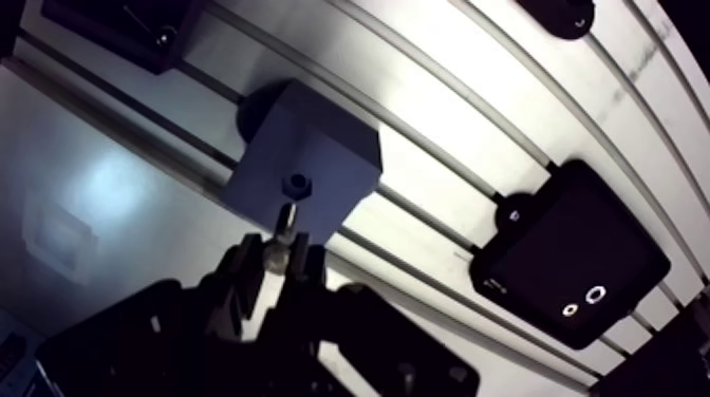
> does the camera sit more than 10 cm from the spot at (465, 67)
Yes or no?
yes
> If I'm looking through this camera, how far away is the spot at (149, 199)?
~31.4 cm
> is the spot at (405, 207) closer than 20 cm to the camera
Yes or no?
no
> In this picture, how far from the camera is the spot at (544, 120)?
~28.4 cm
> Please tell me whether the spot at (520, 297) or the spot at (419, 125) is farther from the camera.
the spot at (520, 297)
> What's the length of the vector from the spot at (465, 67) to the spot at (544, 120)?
~7.8 cm
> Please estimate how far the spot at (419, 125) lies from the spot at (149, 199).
~22.9 cm
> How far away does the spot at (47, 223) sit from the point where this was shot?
~33.1 cm
